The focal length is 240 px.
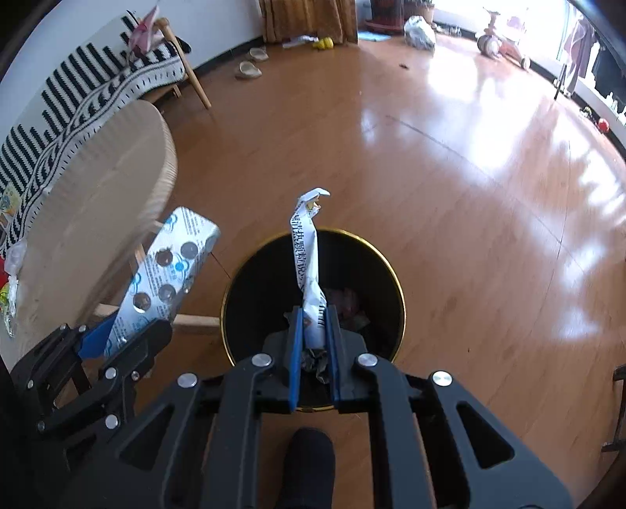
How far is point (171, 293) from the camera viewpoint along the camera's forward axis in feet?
0.406

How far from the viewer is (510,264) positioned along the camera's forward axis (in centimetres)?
49.9

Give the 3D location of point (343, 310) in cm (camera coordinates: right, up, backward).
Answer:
(6.0, -11.0, -47.7)

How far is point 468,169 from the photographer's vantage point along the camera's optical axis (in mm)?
637

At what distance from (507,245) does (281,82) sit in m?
1.252

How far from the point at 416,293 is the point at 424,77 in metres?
1.144

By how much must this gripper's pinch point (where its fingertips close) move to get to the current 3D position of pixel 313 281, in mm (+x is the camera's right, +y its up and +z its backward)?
(-1, 23, -1)

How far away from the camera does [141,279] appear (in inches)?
4.44

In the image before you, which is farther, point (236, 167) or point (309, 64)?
point (309, 64)

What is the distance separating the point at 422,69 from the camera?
948 millimetres

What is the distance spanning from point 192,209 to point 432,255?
2.498 ft

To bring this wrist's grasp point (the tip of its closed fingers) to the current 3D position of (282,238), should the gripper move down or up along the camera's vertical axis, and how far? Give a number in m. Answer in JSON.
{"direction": "up", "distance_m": 0.062}

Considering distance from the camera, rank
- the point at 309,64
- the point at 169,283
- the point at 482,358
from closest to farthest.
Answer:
the point at 169,283
the point at 482,358
the point at 309,64

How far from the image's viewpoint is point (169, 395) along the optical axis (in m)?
0.056

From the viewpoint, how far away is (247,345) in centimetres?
34.0

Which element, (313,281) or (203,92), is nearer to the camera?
(313,281)

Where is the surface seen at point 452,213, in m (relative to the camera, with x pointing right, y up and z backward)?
(0.389, 0.119, -0.586)

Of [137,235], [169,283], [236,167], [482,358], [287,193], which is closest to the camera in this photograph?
[169,283]

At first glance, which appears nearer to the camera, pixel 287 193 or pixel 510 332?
pixel 510 332

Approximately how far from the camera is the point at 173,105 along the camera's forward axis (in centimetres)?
121.2

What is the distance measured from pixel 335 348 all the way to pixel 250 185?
0.730m

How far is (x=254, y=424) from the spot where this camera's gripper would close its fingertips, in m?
0.077

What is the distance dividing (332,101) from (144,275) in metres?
1.024

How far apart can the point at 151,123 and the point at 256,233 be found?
448 mm

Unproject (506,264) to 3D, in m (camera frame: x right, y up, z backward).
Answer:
(0.530, -0.021, -0.502)

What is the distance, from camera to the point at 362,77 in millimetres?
940

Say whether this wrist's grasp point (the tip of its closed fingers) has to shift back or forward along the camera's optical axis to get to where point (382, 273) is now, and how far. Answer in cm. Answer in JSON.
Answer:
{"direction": "forward", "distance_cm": 19.0}
